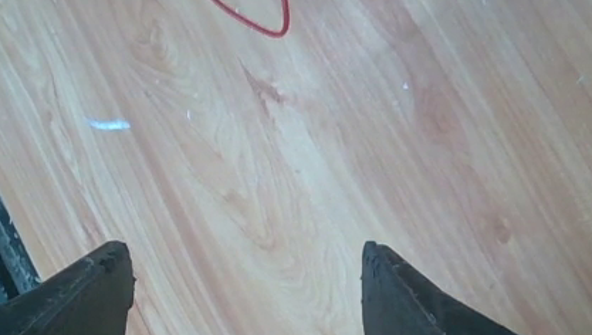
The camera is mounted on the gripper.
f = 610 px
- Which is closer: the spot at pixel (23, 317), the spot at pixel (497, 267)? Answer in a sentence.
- Between the spot at pixel (23, 317) and the spot at pixel (497, 267), the one more in the foreground is the spot at pixel (23, 317).
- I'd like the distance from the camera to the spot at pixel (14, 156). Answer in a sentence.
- From where the picture was taken, the spot at pixel (14, 156) is about 36 cm away.
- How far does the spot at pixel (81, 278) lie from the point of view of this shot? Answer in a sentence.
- The spot at pixel (81, 278) appears at a camera distance of 11 cm.
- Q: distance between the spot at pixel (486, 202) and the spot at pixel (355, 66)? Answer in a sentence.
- The segment joining the spot at pixel (486, 202) and the spot at pixel (355, 66) has a length of 7 cm.
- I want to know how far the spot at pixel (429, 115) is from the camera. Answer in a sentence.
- The distance from the camera to the spot at pixel (429, 115) is 23 cm.
